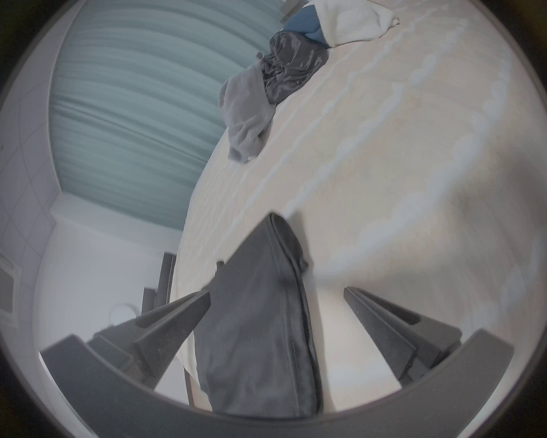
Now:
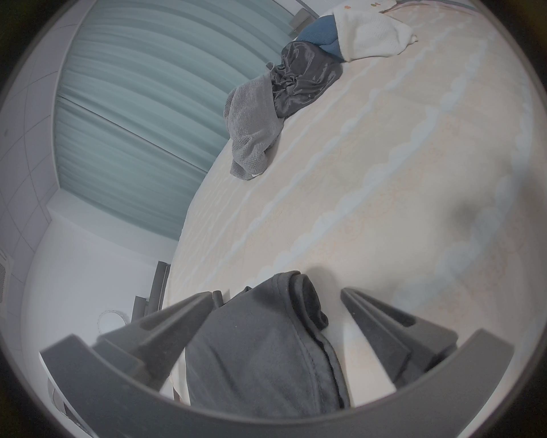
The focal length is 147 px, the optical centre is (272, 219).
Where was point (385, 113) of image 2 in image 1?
[358, 93]
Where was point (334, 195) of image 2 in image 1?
[314, 166]
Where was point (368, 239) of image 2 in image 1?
[338, 197]
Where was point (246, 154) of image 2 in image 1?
[241, 140]
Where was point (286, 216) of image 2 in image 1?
[276, 189]
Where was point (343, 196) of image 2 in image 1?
[320, 166]
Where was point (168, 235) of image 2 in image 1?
[173, 226]
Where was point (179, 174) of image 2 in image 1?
[179, 166]
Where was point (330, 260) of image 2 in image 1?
[309, 217]
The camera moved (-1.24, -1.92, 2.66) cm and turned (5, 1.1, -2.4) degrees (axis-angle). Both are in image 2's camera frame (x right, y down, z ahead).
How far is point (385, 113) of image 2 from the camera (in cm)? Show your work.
Match in image 1: (358, 93)
Lens distortion: too large to triangulate
Depth ≈ 10.1 cm
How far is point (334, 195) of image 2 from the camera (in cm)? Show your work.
Match in image 1: (314, 166)
Lens distortion: small
With the camera's turn undone = (314, 166) rotated by (-5, -1.1, 2.4) degrees = (312, 182)
Disparity in x = 312 - 334 = -22 px
Pixels from centre = 312 - 272 = 40 px
Depth = (focal length · move right - pixels from centre · move ahead) / disparity = (147 · (-1.24) - 40 · 2.66) / (-22) = (-182.28 - 106.4) / (-22) = -288.68 / (-22) = 13.1 cm
